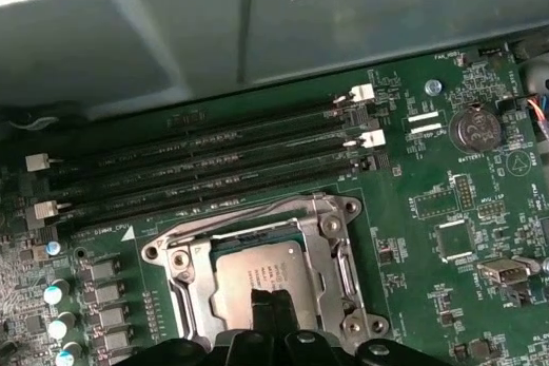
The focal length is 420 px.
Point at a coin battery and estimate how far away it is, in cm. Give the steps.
Pixel: (470, 131)
Edges: (451, 129), (501, 129)
Span in the image = 501 − 451 = 50 px
True span ≈ 2.3 cm
Distance = focal length × true span / span in the image = 420 × 2.3 / 50 = 19.3 cm
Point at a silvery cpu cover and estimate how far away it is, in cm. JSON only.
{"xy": [333, 248], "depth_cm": 19.0}
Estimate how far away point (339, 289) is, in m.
0.185
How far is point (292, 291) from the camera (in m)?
0.187
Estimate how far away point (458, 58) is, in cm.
20.1
